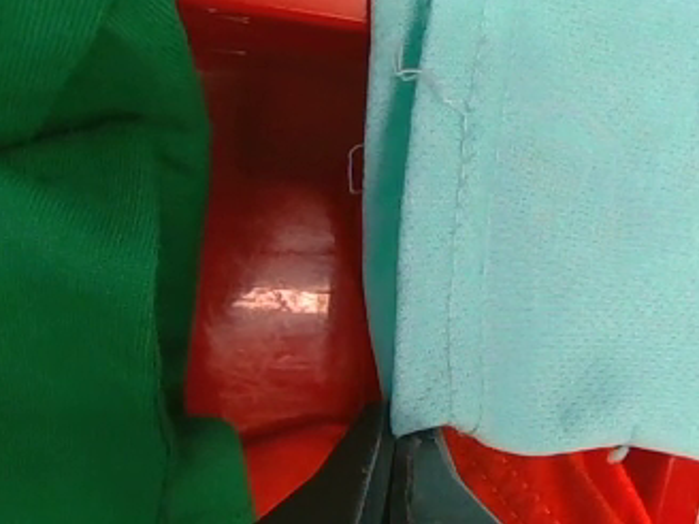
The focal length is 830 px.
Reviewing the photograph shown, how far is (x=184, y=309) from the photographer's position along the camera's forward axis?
0.171 metres

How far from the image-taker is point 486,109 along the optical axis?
5.20 inches

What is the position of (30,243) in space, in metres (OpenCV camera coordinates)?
(-0.042, -0.002, 0.117)

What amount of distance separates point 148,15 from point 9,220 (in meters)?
0.033

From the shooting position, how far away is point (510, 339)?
136mm

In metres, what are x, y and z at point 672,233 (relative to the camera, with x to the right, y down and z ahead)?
(0.059, -0.005, 0.145)

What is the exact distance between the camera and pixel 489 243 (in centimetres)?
13.4

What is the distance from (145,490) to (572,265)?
0.086 metres

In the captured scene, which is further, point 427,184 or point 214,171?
point 214,171

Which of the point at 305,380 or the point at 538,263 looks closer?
the point at 538,263

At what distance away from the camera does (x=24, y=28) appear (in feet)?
0.351

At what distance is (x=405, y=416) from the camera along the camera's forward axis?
0.127 meters

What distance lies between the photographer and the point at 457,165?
0.131 metres

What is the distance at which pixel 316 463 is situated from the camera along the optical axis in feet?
0.696

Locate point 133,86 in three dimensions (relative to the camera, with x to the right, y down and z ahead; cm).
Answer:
(-3.1, -2.6, 12.6)

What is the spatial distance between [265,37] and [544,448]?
3.31 inches

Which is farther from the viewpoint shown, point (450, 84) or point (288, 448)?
point (288, 448)

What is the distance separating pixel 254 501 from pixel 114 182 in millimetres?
104

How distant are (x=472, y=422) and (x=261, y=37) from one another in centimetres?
7.3

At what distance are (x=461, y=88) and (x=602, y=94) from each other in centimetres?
2.8

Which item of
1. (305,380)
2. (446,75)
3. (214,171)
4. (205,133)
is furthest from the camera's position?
(305,380)

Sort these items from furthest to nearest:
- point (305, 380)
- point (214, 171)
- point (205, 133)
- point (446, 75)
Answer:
1. point (305, 380)
2. point (214, 171)
3. point (205, 133)
4. point (446, 75)

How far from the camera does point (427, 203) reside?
129 millimetres
